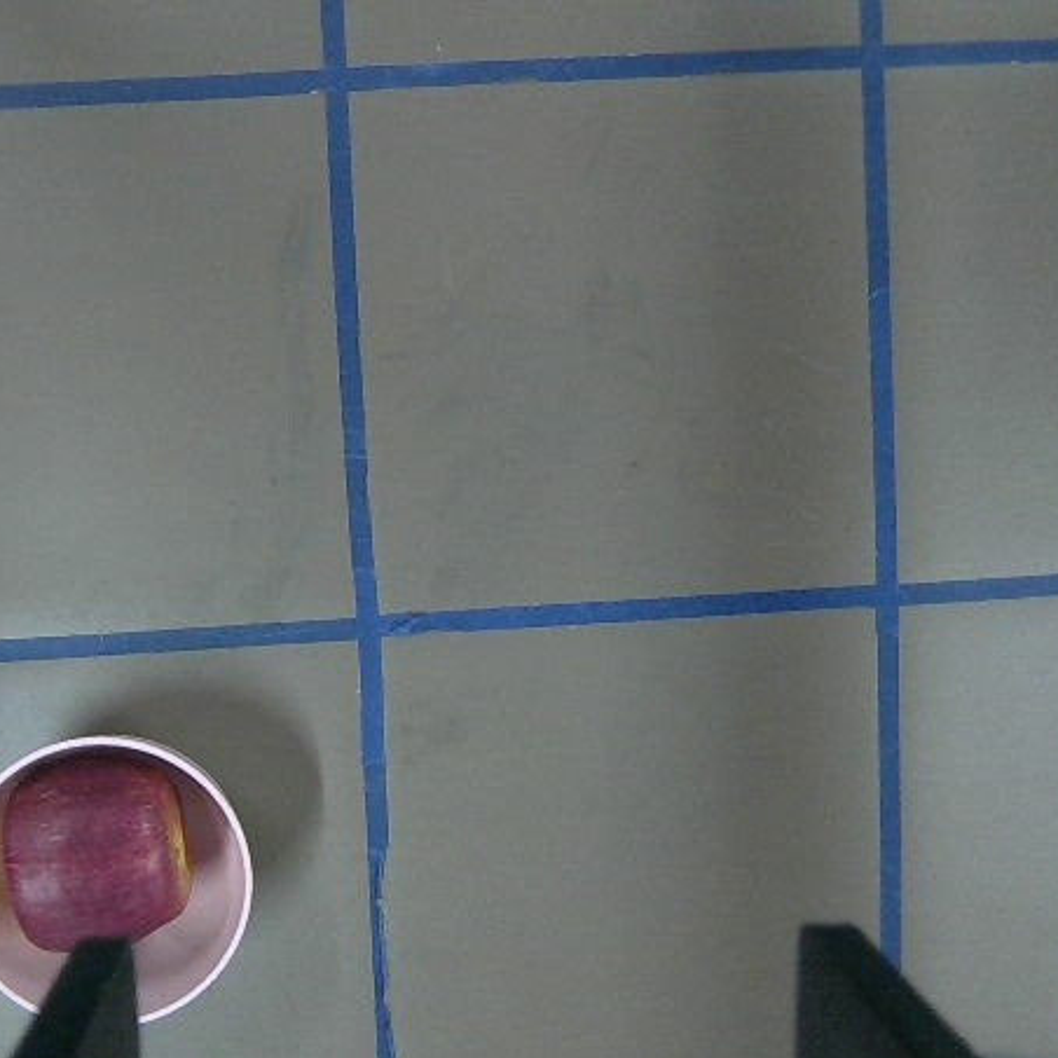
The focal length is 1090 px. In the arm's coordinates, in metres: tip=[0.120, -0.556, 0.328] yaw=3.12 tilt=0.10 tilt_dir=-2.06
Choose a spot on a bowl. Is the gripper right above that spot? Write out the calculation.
Bowl: at (190, 949)
Going straight down, the gripper lands at: (380, 683)
Gap right in the image: about -0.087 m
Gap up in the image: about -0.114 m
Image right, in the arm's axes = (cos(yaw), sin(yaw)) = (cos(3.12), sin(3.12)) = (-1.000, 0.022)
Image up, in the arm's axes = (-sin(yaw), cos(yaw)) = (-0.022, -1.000)
Move = gap right * image right + gap up * image up = -0.087 * (-1.000, 0.022) + (-0.114) * (-0.022, -1.000) = (0.090, 0.112) m
Goal = tip + move = (0.120, -0.556) + (0.090, 0.112) = (0.210, -0.444) m
Length of the move = sqrt(0.090^2 + 0.112^2) = 0.144 m
Lined up (within 0.02 m)? 0.144 >= 0.02, so no
